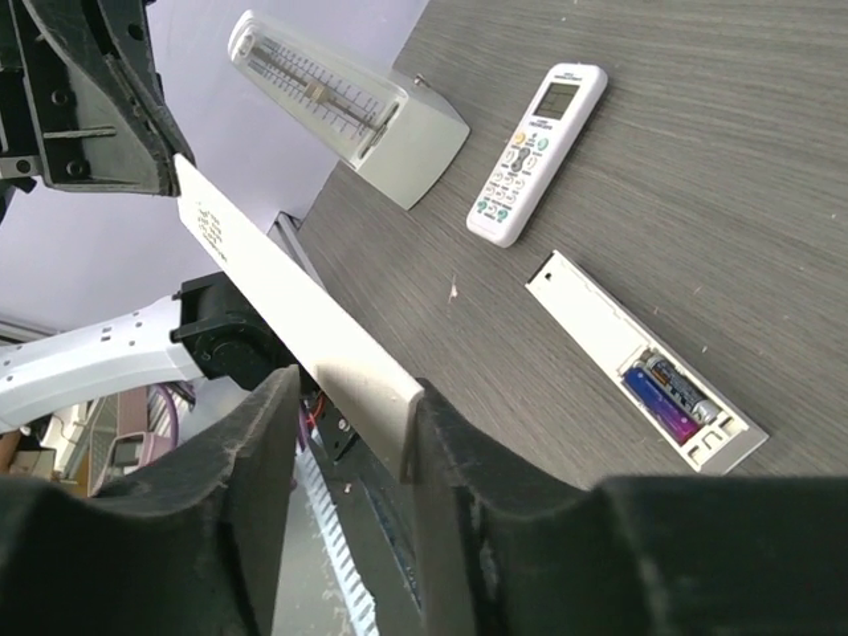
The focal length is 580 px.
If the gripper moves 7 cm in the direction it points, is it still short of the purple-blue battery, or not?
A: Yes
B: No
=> B: No
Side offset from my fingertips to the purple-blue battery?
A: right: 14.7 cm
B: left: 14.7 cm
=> A: right: 14.7 cm
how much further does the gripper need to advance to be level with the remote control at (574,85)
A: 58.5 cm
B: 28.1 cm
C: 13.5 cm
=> B: 28.1 cm
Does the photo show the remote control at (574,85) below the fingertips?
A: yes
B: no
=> B: no
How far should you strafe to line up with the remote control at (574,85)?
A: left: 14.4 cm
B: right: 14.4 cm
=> B: right: 14.4 cm
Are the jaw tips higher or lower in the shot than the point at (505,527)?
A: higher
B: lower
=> A: higher
